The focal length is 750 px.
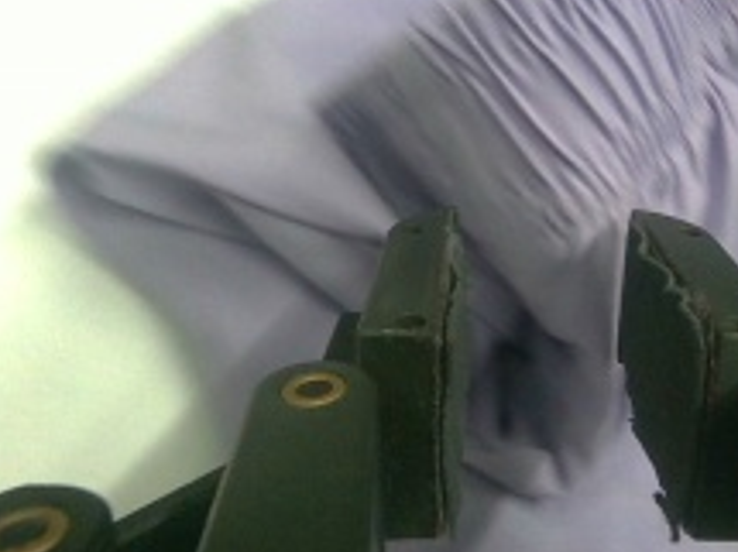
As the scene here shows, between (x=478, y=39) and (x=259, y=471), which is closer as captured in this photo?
(x=259, y=471)

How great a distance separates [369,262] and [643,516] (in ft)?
0.220

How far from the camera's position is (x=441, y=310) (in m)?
0.080

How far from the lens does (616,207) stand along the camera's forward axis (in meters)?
0.118

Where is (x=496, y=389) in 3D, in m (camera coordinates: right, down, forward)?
(0.022, 0.020, 0.128)

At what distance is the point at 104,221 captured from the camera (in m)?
0.151

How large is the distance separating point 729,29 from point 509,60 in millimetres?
66

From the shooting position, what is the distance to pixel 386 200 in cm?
13.1

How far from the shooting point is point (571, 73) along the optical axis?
0.404 feet

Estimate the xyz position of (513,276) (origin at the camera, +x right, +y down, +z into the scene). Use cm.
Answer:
(2.3, 0.0, 11.4)

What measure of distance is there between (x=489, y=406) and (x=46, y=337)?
80 millimetres

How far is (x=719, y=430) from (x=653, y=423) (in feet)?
0.043

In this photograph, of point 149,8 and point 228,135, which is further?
point 149,8

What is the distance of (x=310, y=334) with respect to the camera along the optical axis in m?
0.136

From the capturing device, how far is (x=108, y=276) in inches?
5.93

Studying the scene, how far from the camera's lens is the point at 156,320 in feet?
0.483

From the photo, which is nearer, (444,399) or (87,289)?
(444,399)

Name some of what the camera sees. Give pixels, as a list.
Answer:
- gathered elastic waistband (571, 63)
